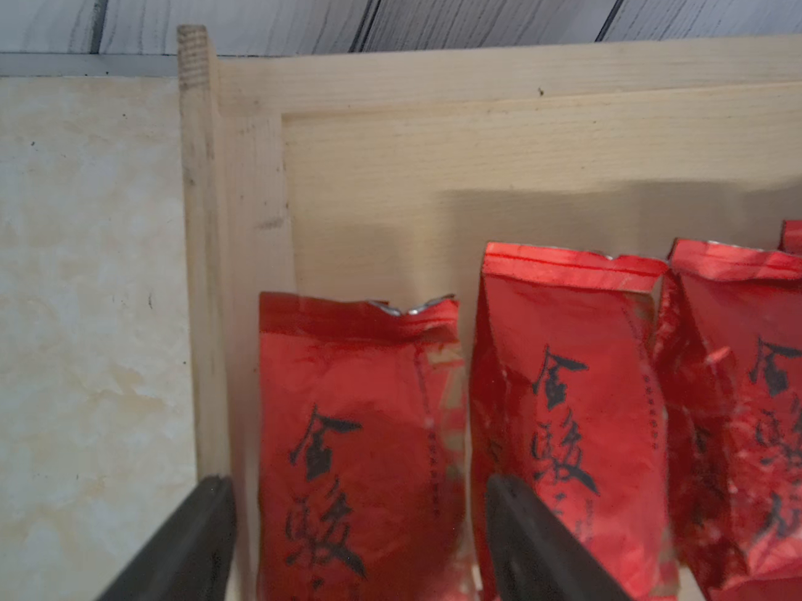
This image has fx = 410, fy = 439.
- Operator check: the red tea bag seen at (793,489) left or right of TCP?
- right
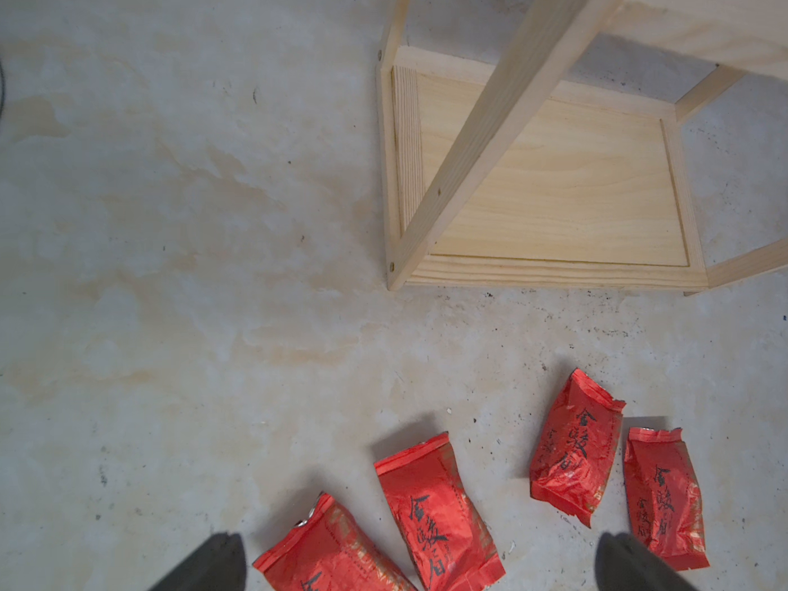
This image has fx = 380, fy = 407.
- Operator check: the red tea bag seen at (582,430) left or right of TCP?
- right
